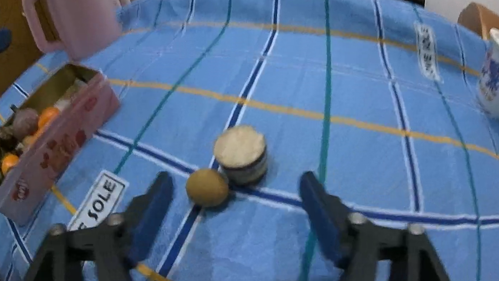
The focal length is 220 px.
What's the minimum gripper opening that fits around the brown-yellow round fruit (inches)? 1.1 inches
Which has the larger depth value, the small lidded jar or the pink tin box? The pink tin box
How far is the brown-yellow round fruit from where the picture was taken (inches)? 4.9 inches
